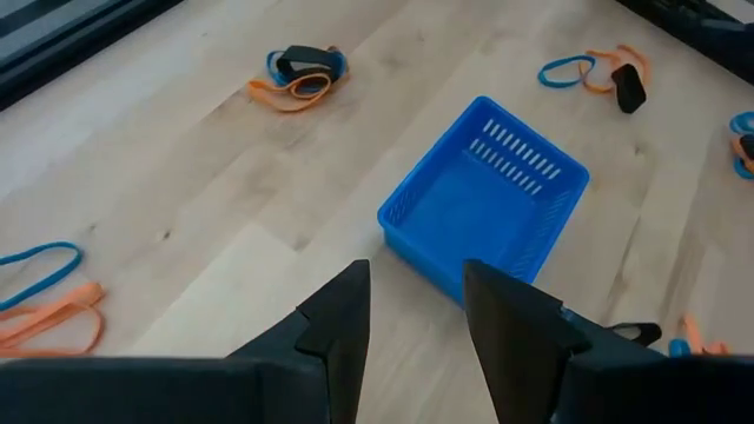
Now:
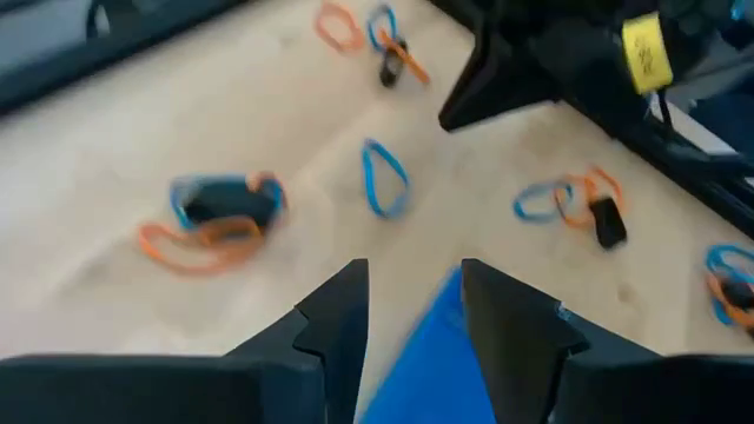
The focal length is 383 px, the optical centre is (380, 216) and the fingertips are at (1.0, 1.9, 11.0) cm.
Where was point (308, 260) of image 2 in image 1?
[364, 110]
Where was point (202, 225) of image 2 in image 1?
[290, 82]
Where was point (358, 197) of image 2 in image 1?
[405, 66]
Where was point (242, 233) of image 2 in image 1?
[318, 88]
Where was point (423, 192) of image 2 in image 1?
[458, 63]
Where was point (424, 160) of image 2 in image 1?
[461, 40]
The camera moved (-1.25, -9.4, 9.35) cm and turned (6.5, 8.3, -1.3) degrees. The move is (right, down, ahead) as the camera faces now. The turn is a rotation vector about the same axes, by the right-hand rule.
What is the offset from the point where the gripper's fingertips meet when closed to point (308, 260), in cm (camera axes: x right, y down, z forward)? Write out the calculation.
Match in image 1: (364, 110)
Lens distortion: small
With the camera's turn undone = (364, 110) rotated by (-6.5, -8.3, 1.3) degrees = (311, 153)
Disparity in y = 153 - 260 = -107 px
Pixels from centre = 153 - 216 = -63 px
Depth = (focal length * move down - pixels from centre * move ahead) / disparity = (383 * (-9.4) - (-63) * 9.35) / (-107) = (-3600.2 - (-589.05)) / (-107) = -3011.15 / (-107) = 28.1 cm
Right of the camera = (x - centre x) * depth / focal length = (308 - 380) * 28.1 / 383 = -5.3 cm
Down from the camera = (y - centre y) * depth / focal length = (260 - 216) * 28.1 / 383 = 3.2 cm
From the fingertips = (right, down, depth) - fingertips = (-5.3, 3.2, 28.1) - (1.0, 1.9, 11.0) = (-6.3, 1.3, 17.1) cm
Between the fingers? no
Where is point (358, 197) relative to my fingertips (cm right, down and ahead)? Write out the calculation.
Match in image 1: (405, 66)
Lens distortion: small
With the camera's turn undone = (405, 66) rotated by (-6.5, -8.3, 1.3) degrees = (352, 114)
Disparity in y = 114 - 197 = -83 px
Pixels from centre = 114 - 216 = -102 px
Depth = (focal length * move down - pixels from centre * move ahead) / disparity = (383 * (-9.4) - (-102) * 9.35) / (-83) = (-3600.2 - (-953.7)) / (-83) = -2646.5 / (-83) = 31.9 cm
Right of the camera = (x - centre x) * depth / focal length = (358 - 380) * 31.9 / 383 = -1.8 cm
Down from the camera = (y - centre y) * depth / focal length = (197 - 216) * 31.9 / 383 = -1.6 cm
From the fingertips = (right, down, depth) - fingertips = (-1.8, -1.6, 31.9) - (1.0, 1.9, 11.0) = (-2.8, -3.5, 20.9) cm
Between the fingers? no
